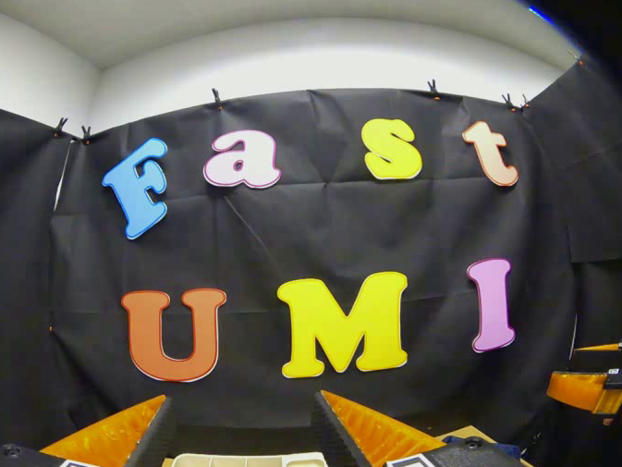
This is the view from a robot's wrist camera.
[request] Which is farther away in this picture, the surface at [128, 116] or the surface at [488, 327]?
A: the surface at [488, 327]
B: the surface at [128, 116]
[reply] B
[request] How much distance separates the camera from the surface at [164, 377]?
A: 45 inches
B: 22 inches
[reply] B
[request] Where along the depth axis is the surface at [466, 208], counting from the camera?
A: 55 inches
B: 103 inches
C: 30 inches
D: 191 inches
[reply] C
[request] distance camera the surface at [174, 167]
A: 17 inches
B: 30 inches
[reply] B
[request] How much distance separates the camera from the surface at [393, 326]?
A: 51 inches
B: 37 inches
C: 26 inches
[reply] C
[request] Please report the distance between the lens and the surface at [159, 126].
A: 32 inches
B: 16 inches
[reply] A
